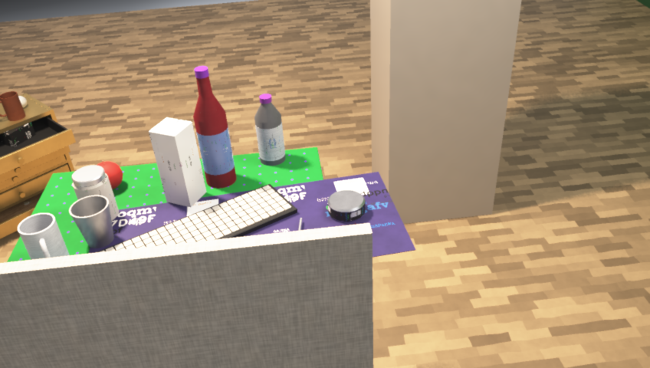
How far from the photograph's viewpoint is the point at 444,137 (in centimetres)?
234.7

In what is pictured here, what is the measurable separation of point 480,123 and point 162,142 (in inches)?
56.82

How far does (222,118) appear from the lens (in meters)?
1.348

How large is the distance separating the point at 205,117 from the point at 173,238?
0.935ft

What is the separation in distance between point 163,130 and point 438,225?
1.567m

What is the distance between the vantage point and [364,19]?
4.877 m

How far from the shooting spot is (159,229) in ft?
4.203

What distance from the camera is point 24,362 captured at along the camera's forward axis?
2.495 ft

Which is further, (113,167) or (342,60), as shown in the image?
(342,60)

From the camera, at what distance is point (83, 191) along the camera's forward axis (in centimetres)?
127.1

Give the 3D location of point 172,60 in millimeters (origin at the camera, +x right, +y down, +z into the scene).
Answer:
(-1141, -923, 4335)

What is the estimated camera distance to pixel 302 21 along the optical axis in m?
4.929

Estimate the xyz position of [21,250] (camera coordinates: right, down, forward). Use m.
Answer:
(-0.671, 0.146, 1.276)

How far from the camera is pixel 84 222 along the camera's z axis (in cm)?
121.2

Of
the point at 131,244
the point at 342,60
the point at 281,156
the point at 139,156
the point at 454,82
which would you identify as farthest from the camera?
the point at 342,60

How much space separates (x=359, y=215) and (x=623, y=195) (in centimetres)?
189.5

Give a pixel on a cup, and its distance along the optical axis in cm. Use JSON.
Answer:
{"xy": [96, 224], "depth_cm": 122.3}

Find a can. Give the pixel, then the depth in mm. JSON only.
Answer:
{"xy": [346, 205], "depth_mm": 1287}

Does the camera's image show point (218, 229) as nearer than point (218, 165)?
Yes
